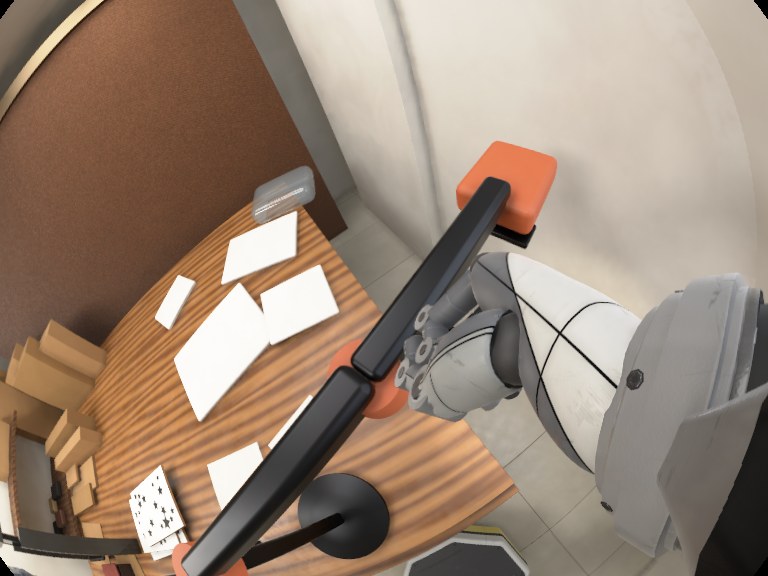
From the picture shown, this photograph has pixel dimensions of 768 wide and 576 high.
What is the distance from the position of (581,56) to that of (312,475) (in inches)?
29.48

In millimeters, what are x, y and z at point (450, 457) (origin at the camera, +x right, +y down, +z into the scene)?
(166, 423, 604)

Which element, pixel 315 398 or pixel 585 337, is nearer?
pixel 585 337

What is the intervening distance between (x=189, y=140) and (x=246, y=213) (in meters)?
0.543

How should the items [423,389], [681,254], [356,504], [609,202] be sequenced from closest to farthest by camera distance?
[423,389] → [681,254] → [609,202] → [356,504]

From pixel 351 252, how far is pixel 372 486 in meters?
1.641

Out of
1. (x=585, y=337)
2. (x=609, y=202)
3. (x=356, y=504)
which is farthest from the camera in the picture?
(x=356, y=504)

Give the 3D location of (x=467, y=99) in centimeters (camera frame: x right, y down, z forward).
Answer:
(23.9, -53.9, 65.9)

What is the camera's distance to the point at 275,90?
118.7 cm

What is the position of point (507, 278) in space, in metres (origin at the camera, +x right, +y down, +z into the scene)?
(0.044, -0.003, 0.094)

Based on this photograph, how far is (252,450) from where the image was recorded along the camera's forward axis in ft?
2.352

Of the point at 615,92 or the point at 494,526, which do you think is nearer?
the point at 615,92

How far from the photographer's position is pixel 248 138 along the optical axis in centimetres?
129.7

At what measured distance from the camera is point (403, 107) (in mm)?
842

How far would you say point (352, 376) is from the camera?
9.63 inches

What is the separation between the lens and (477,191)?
1.082ft

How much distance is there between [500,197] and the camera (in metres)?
0.318

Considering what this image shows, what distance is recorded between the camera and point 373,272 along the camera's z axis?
6.210 feet

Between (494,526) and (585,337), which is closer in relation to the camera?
(585,337)

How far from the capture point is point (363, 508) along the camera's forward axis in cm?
55.8

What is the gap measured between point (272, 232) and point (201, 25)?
3.813 ft

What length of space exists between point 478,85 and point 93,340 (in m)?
2.767

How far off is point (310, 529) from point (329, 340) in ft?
1.826
